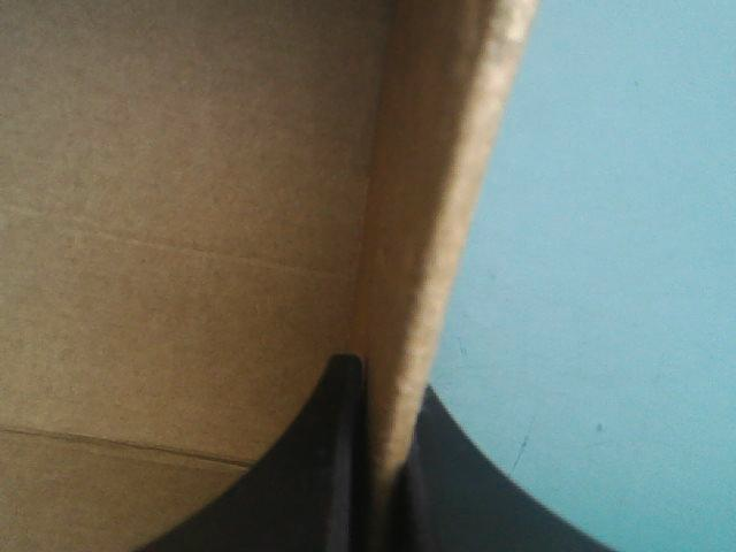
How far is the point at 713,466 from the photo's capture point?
27.6 centimetres

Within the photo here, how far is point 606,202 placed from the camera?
0.917ft

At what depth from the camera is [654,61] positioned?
28.3 centimetres

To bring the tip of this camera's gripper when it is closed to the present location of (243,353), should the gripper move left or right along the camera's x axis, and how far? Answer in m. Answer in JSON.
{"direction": "left", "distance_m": 0.044}

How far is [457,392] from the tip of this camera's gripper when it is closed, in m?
0.162

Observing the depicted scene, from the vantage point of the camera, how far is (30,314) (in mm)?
193

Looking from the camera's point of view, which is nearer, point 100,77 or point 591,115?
point 100,77

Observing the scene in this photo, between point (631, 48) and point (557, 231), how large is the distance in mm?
98

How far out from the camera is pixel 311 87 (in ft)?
0.601

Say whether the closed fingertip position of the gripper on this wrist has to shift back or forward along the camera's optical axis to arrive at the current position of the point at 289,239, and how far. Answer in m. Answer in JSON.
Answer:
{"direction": "forward", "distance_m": 0.070}

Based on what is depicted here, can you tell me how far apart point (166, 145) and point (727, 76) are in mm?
268

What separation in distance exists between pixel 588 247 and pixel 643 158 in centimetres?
5.2

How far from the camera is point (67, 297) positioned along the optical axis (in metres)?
0.192

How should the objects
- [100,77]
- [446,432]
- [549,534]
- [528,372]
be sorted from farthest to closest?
[528,372] > [100,77] > [446,432] > [549,534]

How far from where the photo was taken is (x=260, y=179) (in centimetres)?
18.8

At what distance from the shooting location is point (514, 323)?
0.905 feet

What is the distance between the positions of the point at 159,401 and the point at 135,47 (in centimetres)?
11.8

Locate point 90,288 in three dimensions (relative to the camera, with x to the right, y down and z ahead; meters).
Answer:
(-0.093, 0.013, 0.192)

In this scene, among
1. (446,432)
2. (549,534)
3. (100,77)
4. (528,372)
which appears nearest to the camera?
(549,534)

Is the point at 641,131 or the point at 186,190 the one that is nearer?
the point at 186,190

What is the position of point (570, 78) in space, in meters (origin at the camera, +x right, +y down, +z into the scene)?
(0.100, -0.084, 0.281)

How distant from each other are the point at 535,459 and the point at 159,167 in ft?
0.700

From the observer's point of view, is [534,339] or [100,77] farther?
[534,339]

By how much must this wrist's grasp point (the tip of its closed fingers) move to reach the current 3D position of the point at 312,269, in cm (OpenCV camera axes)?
(-2.0, -2.5, 7.2)

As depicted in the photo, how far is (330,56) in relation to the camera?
0.595 ft

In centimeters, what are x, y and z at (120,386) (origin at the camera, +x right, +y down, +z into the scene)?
(-8.5, 4.8, 19.8)

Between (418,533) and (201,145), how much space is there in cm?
15.0
